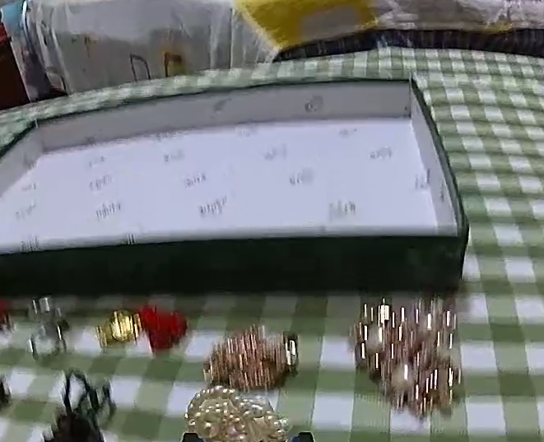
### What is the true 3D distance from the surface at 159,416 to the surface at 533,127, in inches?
~13.8 inches

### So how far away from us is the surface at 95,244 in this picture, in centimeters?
~22.8 centimeters

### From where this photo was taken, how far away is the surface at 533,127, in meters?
~0.369 meters

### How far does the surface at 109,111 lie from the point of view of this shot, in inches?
~16.4 inches

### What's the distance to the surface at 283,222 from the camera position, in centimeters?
~28.1 centimeters

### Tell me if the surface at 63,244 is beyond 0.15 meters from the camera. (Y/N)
Y

